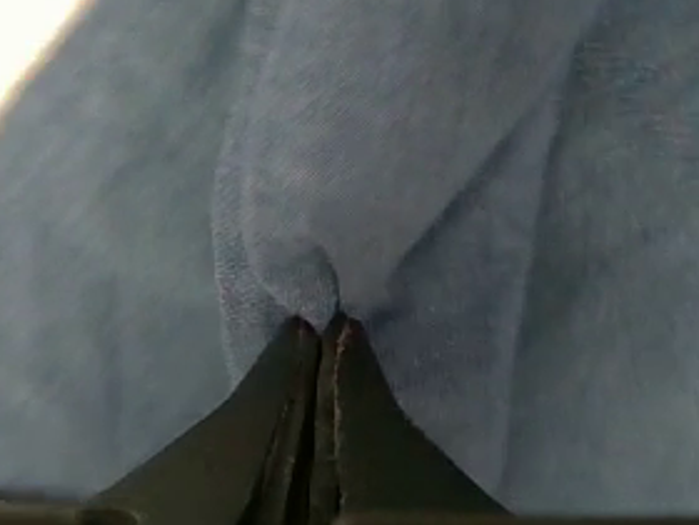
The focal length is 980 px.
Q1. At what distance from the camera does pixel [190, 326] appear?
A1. The camera is 19.8 centimetres from pixel [190, 326].

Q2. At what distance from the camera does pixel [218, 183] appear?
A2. The camera is 17.7 centimetres from pixel [218, 183].

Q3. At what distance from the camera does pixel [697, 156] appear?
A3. The camera is 16.6 centimetres from pixel [697, 156].

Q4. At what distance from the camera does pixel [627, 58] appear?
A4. The camera is 16.2 centimetres from pixel [627, 58].

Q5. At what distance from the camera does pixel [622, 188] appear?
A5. The camera is 17.0 centimetres from pixel [622, 188].

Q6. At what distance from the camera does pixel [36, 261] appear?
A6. The camera is 20.1 centimetres from pixel [36, 261].

